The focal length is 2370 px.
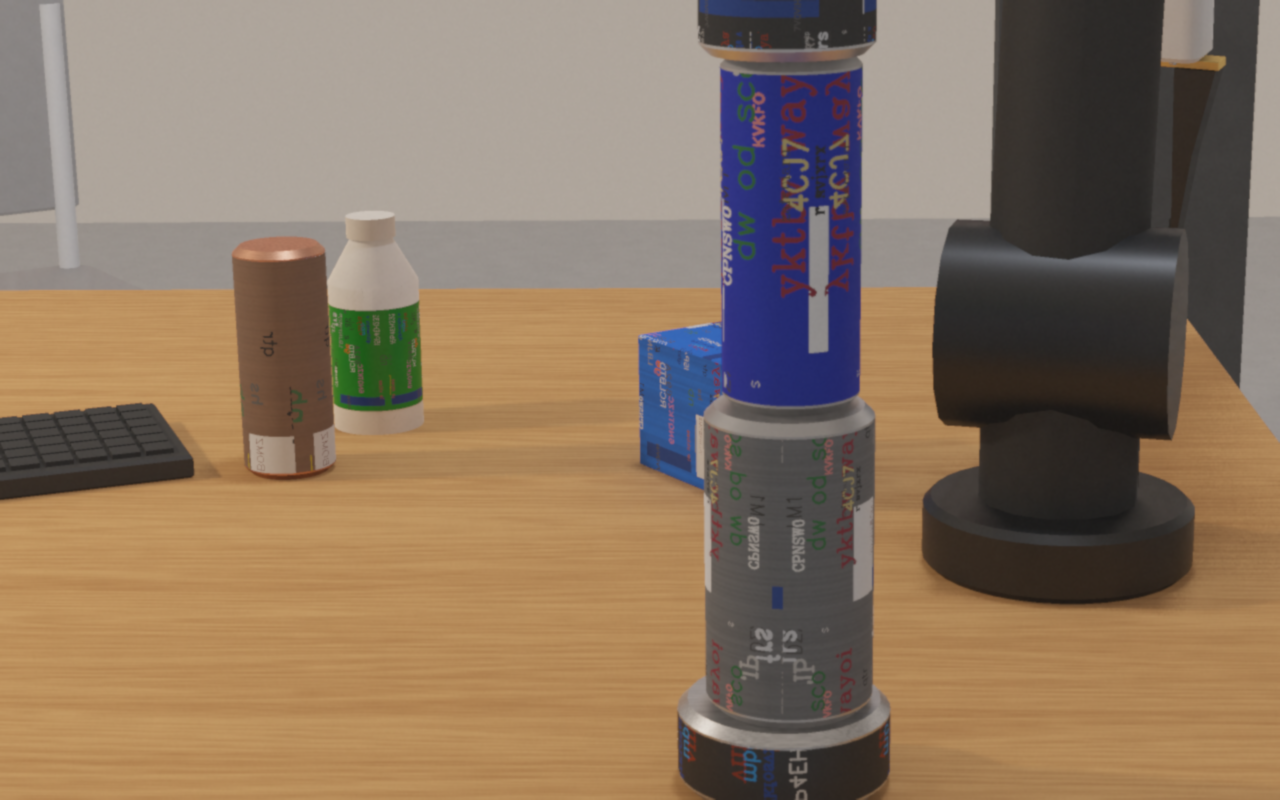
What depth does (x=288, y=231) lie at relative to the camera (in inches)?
234.66

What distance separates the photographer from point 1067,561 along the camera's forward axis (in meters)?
1.14

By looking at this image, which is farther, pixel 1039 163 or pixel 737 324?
pixel 1039 163

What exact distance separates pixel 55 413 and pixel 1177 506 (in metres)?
0.68

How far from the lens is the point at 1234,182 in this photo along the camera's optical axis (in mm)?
2748

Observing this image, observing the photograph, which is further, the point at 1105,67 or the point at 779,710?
the point at 1105,67

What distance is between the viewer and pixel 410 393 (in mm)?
1461

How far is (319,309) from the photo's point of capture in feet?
4.44

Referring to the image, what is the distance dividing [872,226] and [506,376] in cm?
438.5

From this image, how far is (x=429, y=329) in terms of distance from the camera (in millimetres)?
1729

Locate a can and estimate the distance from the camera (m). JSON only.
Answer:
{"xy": [789, 563], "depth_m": 0.894}

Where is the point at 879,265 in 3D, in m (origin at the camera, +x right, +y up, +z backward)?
(0.550, 0.309, -5.447)

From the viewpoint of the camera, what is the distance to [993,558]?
115.0cm

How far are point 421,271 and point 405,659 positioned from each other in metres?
4.41

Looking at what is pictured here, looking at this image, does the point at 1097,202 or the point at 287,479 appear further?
the point at 287,479

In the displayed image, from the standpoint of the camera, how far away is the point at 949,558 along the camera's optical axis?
3.845 feet

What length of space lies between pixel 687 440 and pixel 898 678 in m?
0.31

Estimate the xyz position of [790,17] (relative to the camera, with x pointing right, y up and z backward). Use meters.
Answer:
(0.054, 0.136, -0.844)
